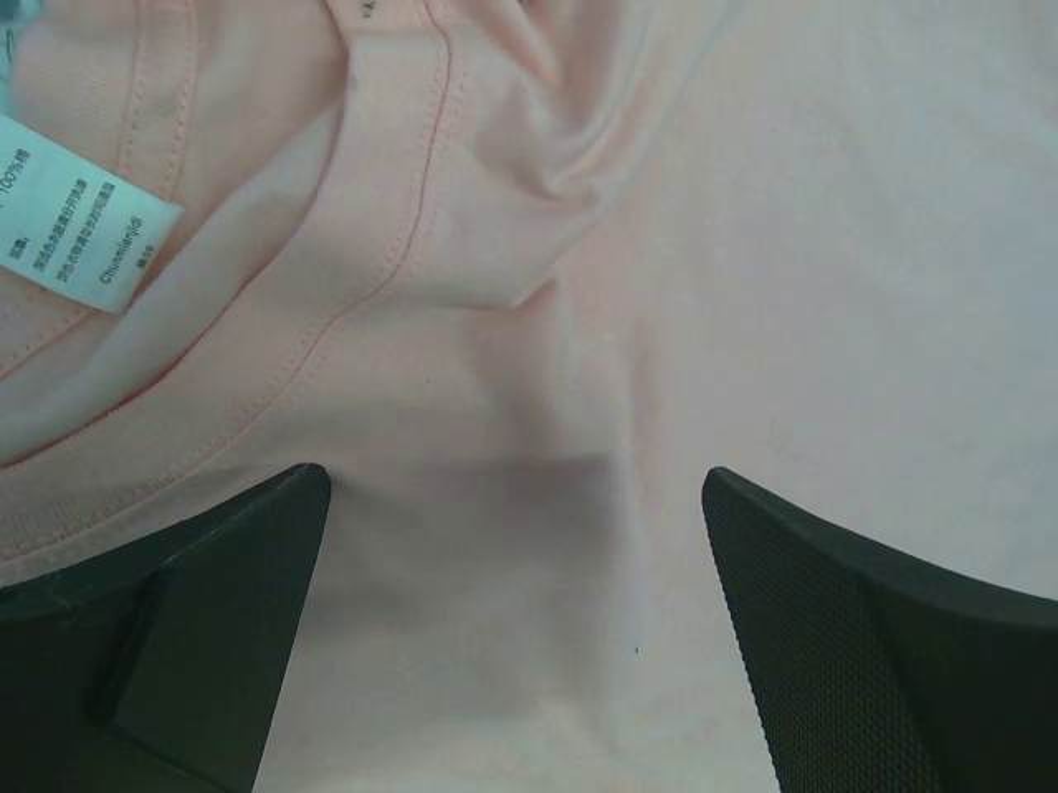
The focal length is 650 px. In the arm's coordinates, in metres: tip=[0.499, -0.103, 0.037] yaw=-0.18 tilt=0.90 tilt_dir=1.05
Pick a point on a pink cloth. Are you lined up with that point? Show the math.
Pink cloth: pixel (523, 265)
Going straight down, the gripper lands at: (480, 468)
Error right in the picture: about 0.009 m
Error up in the picture: about 0.051 m
Picture right, in the arm's axes = (cos(yaw), sin(yaw)) = (cos(-0.18), sin(-0.18)) = (0.984, -0.179)
Picture up, in the arm's axes = (-sin(yaw), cos(yaw)) = (0.179, 0.984)
Move = error right * picture right + error up * picture up = 0.009 * (0.984, -0.179) + 0.051 * (0.179, 0.984) = (0.018, 0.049) m
Goal = tip + move = (0.499, -0.103) + (0.018, 0.049) = (0.517, -0.054) m
Distance to move = sqrt(0.018^2 + 0.049^2) = 0.052 m
Lined up (within 0.02 m)? 0.052 >= 0.02, so no
